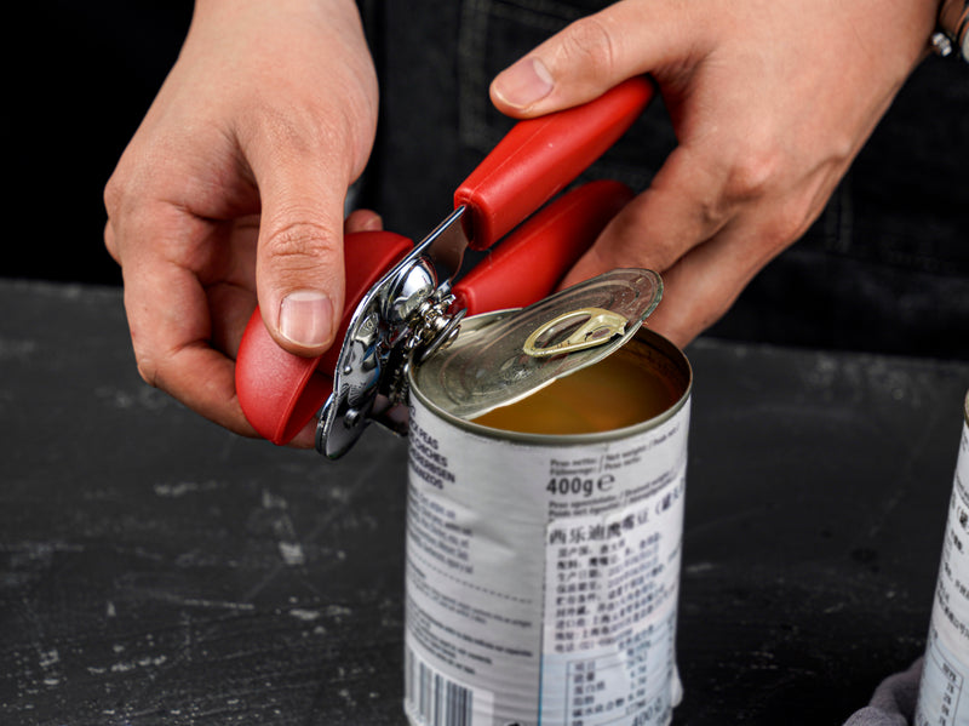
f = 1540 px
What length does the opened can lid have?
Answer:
6.7 cm
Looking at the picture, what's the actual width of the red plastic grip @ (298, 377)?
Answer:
2.6 cm
